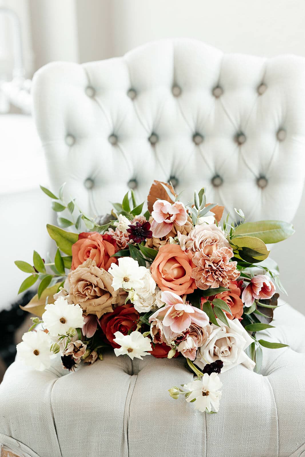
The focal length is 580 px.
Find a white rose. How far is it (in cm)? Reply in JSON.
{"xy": [226, 346], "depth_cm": 84.2}
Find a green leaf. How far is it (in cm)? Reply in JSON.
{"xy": [266, 230], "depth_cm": 94.1}
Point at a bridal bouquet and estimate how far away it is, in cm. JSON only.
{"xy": [154, 288], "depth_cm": 82.2}
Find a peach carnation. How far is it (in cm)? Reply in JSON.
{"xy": [214, 269], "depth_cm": 79.8}
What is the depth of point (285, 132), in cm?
119.8
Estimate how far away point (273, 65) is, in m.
1.187
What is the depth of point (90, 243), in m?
0.906
